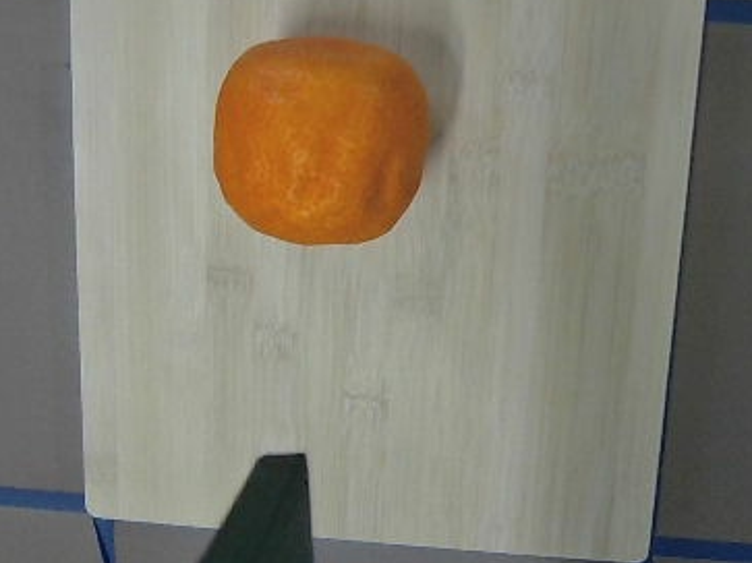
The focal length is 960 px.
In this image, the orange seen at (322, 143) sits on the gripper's left.
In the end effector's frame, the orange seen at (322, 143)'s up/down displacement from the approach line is 39 mm up.
